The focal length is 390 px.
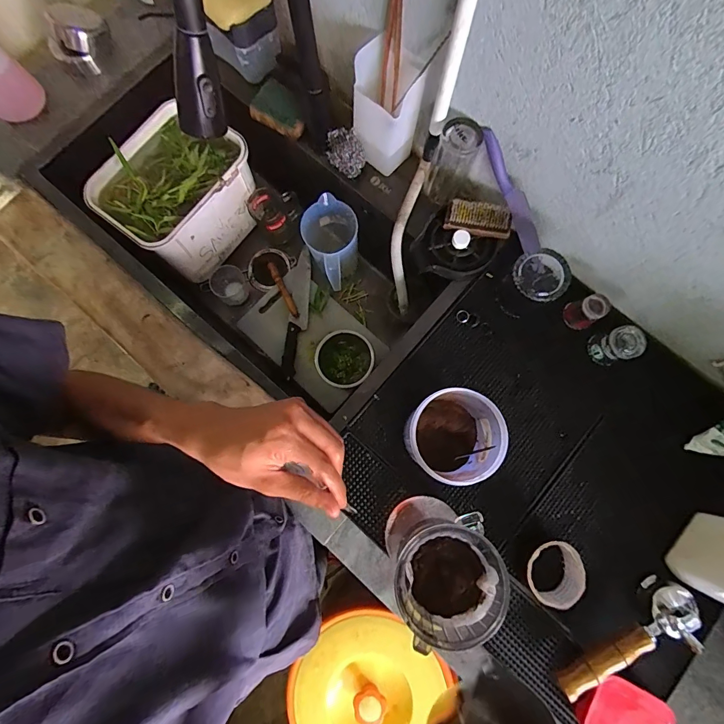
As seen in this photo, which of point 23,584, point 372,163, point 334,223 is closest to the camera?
point 23,584

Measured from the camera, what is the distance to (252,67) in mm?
695

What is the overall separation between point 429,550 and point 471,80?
1.940 ft

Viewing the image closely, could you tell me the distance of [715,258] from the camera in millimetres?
471

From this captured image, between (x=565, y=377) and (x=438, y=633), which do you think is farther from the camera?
(x=565, y=377)

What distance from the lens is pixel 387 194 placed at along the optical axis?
0.686 m

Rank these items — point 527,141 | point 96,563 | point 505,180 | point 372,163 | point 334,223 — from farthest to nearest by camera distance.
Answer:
point 334,223, point 372,163, point 505,180, point 527,141, point 96,563

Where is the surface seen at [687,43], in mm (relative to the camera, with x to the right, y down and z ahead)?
(286, -280, 340)

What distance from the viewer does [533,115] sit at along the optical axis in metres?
0.493

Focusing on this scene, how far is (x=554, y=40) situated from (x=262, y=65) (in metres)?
0.519

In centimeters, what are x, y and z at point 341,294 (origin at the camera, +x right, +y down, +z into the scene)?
(-4.5, -15.2, 86.8)

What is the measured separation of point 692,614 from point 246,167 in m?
0.995

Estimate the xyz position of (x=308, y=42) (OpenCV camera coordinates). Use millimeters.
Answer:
(-80, -479, 580)

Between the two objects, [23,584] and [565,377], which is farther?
[565,377]

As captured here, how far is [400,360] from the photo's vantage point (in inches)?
25.18

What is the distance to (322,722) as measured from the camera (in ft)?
2.226

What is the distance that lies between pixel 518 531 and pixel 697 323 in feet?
1.311

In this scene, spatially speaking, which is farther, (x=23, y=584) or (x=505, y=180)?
(x=505, y=180)

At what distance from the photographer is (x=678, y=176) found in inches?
16.88

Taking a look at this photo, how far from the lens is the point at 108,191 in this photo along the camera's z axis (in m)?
0.694

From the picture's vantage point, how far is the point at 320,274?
0.865 meters

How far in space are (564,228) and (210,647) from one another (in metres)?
0.691

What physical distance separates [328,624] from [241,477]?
548 mm
